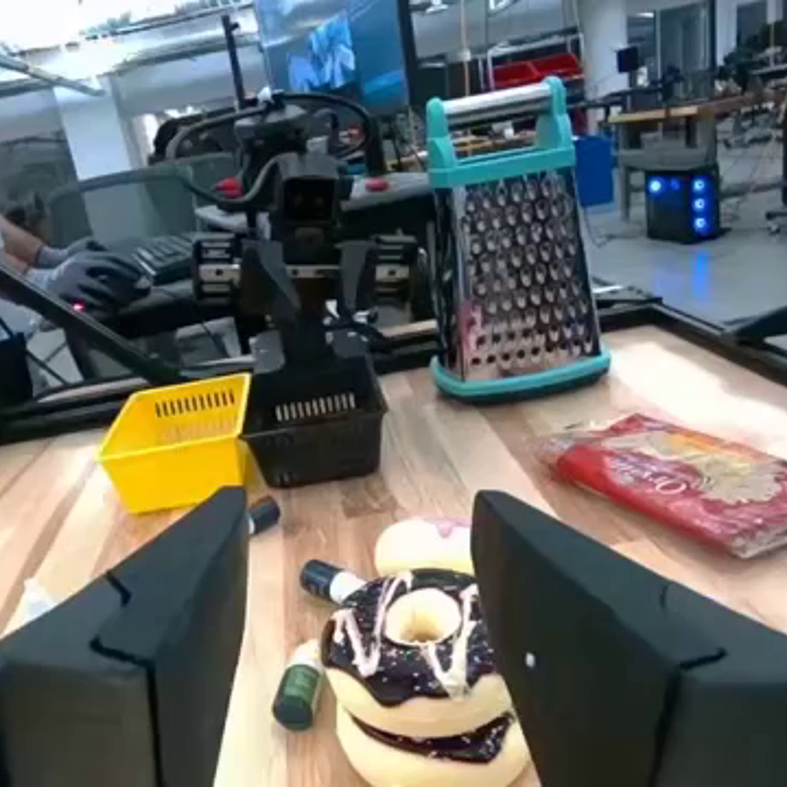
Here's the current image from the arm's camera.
Does dragging the popcorn bag at column 739, row 499 leftward take it away from the middle of the image?
a) yes
b) no
b) no
To move the yellow basket at column 171, row 449 closer to the middle of the picture, which way would it have to go, right or left?
a) left
b) right
b) right
